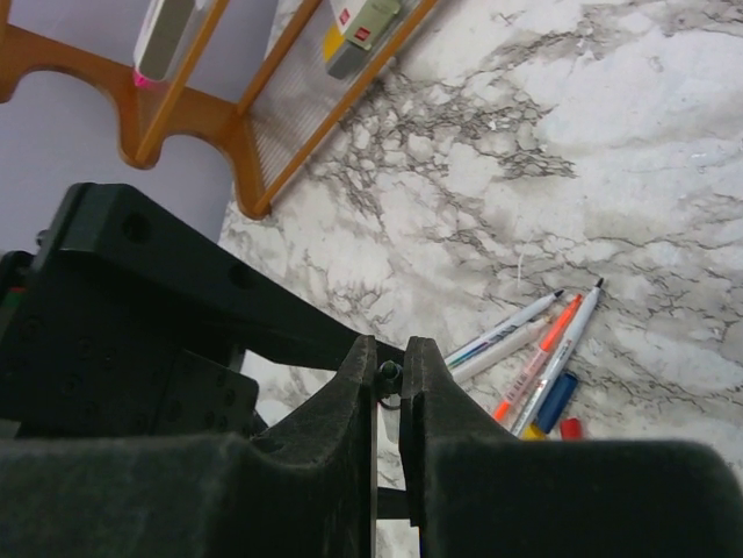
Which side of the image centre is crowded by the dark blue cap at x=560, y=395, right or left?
Right.

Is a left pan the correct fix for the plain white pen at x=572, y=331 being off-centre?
No.

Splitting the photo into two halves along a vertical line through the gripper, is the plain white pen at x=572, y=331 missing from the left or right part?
Left.

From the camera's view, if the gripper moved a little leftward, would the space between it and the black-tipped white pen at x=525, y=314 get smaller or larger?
Larger.

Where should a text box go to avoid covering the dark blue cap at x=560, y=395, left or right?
Left.

